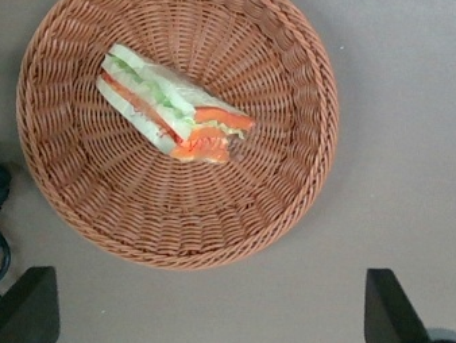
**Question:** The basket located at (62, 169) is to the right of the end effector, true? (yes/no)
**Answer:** No.

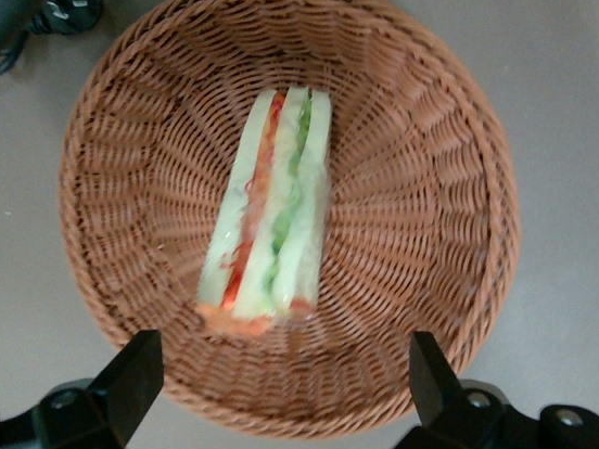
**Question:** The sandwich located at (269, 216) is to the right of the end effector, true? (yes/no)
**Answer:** No.

